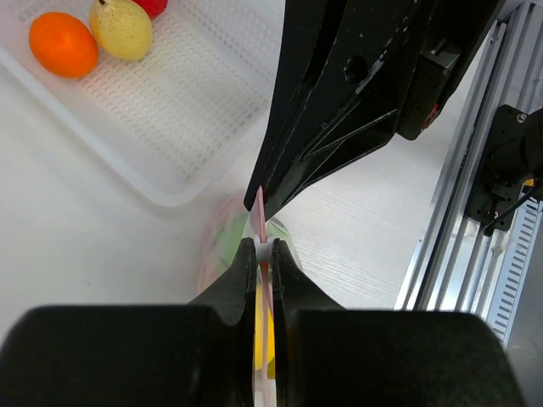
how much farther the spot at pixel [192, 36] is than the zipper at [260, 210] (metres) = 0.346
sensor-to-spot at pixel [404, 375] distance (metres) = 0.029
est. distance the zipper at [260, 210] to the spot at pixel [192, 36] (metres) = 0.446
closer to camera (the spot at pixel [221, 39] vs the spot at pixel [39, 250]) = spot at pixel [39, 250]
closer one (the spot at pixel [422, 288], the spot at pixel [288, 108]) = spot at pixel [288, 108]
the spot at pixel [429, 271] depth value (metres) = 0.476
